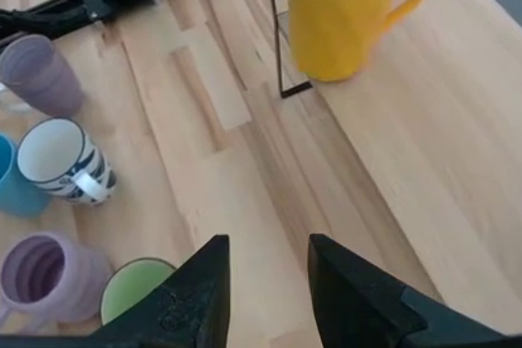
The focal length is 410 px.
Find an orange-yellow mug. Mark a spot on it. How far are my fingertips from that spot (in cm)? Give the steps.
Where the fingertips would meet: at (273, 249), depth ≈ 10.9 cm
Orange-yellow mug: at (340, 14), depth ≈ 30.6 cm
Ahead = object depth − fingertip depth = 30.6 − 10.9 = 19.7 cm
Right of the fingertips ≈ 6.9 cm
Down from the fingertips ≈ -14.3 cm
Total distance = √(ahead² + right² + down²) = √(19.7² + 6.9² + (-14.3)²) = 25.3 cm
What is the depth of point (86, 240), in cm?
53.3
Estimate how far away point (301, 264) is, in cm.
47.2
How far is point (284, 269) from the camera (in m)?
0.473
